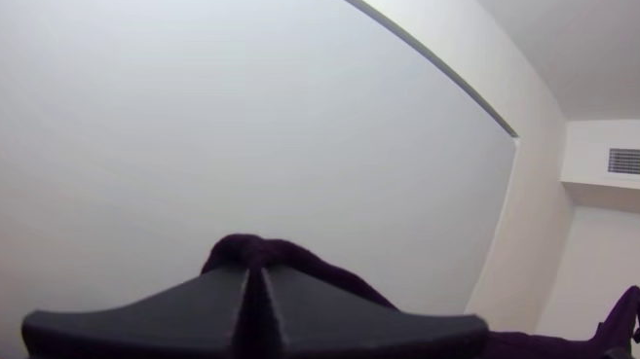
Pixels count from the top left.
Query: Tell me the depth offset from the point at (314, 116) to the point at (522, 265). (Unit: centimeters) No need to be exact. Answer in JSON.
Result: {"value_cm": 37}
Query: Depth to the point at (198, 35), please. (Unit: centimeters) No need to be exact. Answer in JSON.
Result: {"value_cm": 67}
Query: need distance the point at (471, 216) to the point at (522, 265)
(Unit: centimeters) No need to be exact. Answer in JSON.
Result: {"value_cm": 43}
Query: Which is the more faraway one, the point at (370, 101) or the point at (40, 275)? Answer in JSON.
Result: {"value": "point at (370, 101)"}
